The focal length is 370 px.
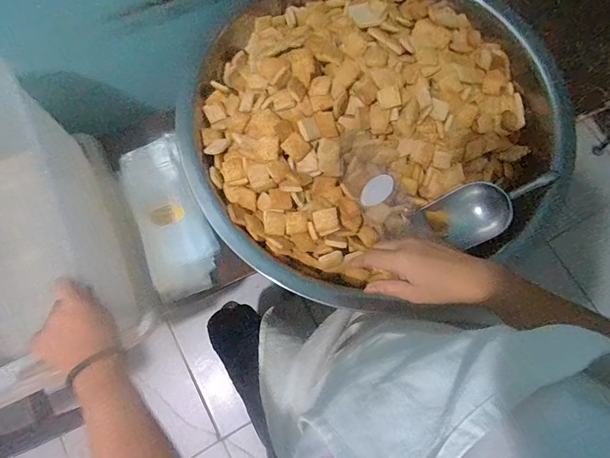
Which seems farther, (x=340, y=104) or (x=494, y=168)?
(x=494, y=168)

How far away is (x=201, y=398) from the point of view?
111.0cm

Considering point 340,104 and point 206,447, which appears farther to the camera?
point 206,447

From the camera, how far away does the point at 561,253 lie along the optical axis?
0.567 meters

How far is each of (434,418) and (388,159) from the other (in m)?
0.443

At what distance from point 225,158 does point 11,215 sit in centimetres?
44.0

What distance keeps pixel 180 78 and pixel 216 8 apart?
16.6cm

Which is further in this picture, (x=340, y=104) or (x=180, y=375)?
(x=180, y=375)

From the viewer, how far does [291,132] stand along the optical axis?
558mm

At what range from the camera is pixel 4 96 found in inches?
26.06

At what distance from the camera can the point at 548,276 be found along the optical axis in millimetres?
593

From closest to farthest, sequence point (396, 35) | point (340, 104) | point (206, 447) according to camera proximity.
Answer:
point (340, 104)
point (396, 35)
point (206, 447)

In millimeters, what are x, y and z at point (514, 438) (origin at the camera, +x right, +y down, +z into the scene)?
(124, 124, 223)

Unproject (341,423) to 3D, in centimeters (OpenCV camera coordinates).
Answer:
(2.8, 14.6, 28.2)

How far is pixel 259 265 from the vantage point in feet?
1.810

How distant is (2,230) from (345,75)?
678mm

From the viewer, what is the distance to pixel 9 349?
0.656m

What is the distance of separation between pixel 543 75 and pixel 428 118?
0.714 ft

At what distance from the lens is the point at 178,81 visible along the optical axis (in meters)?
0.830

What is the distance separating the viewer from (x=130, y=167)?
2.426 feet

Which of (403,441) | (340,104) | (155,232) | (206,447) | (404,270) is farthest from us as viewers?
(206,447)

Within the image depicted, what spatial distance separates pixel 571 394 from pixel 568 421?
1.6cm

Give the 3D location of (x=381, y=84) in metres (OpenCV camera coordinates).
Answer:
(0.119, -0.225, 0.579)
